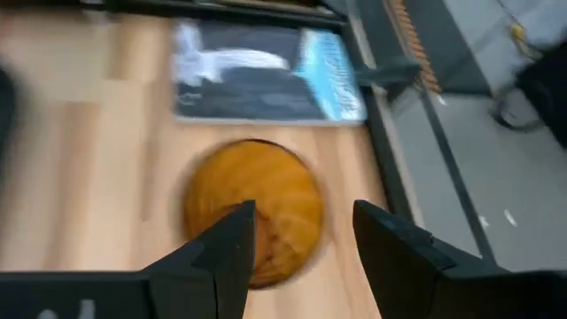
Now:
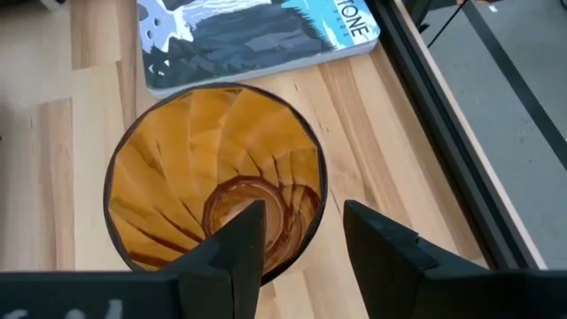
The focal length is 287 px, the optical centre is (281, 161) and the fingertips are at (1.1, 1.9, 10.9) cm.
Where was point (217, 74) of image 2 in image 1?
[233, 116]
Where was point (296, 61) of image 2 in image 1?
[298, 121]
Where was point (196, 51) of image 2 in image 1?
[219, 93]
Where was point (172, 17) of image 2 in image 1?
[201, 58]
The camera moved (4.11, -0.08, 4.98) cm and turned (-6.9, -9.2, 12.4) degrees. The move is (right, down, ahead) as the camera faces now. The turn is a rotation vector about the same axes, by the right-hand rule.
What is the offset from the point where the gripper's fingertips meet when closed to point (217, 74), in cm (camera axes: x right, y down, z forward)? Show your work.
Same point in image 1: (233, 116)
Lens distortion: small
Without the rotation = (233, 116) rotated by (6.9, 9.2, -12.4) degrees = (266, 88)
Disparity in x = 266 − 217 = 49 px
Pixels from centre = 266 − 281 = -15 px
Depth = (focal length × move right − pixels from centre × move ahead) ÷ disparity = (287 × 4.11 − (-15) × 4.98) ÷ 49 = (1179.57 − (-74.7)) ÷ 49 = 1254.27 ÷ 49 = 25.6 cm
Right of the camera = (x − centre x) × depth ÷ focal length = (217 − 281) × 25.6 ÷ 287 = -5.7 cm
Down from the camera = (y − centre y) × depth ÷ focal length = (74 − 161) × 25.6 ÷ 287 = -7.8 cm
From the fingertips = (right, down, depth) − fingertips = (-5.7, -7.8, 25.6) − (1.1, 1.9, 10.9) = (-6.8, -9.7, 14.7) cm
Between the fingers? no
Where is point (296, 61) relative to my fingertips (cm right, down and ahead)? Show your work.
Same point in image 1: (298, 121)
Lens distortion: small
Without the rotation = (298, 121) rotated by (6.9, 9.2, -12.4) degrees = (332, 76)
Disparity in x = 332 − 296 = 36 px
Pixels from centre = 332 − 281 = 51 px
Depth = (focal length × move right − pixels from centre × move ahead) ÷ disparity = (287 × 4.11 − 51 × 4.98) ÷ 36 = (1179.57 − 253.98) ÷ 36 = 925.59 ÷ 36 = 25.7 cm
Right of the camera = (x − centre x) × depth ÷ focal length = (296 − 281) × 25.7 ÷ 287 = 1.3 cm
Down from the camera = (y − centre y) × depth ÷ focal length = (61 − 161) × 25.7 ÷ 287 = -9.0 cm
From the fingertips = (right, down, depth) − fingertips = (1.3, -9.0, 25.7) − (1.1, 1.9, 10.9) = (0.2, -10.9, 14.8) cm
Between the fingers? no
